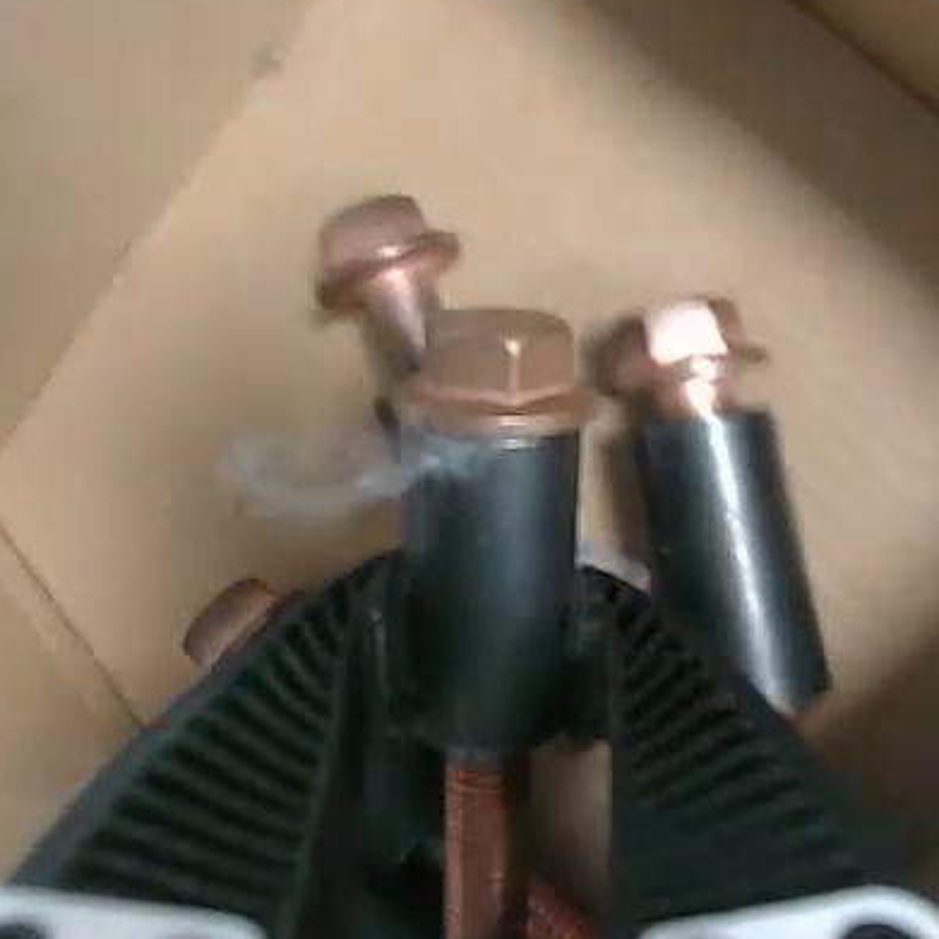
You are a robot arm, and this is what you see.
**Given that the cardboard box at 664,51 won't move, must the copper bolt at 503,373 go left or right to reach it?**
Right

**To bring the copper bolt at 503,373 to the copper-coloured hex-head bolt at 678,356, should the robot move it toward the left or the right side of the image?**
Right

**If the copper bolt at 503,373 were slid to the cardboard box at 664,51, which way would it move in the image, down or up?**
Up

**At a 4 cm opening, is the copper bolt at 503,373 too wide for the gripper fingers? (Y/N)**
N

**Tell me whether the copper-coloured hex-head bolt at 678,356 needs to go down or up in the image to reach the cardboard box at 664,51.**
Up

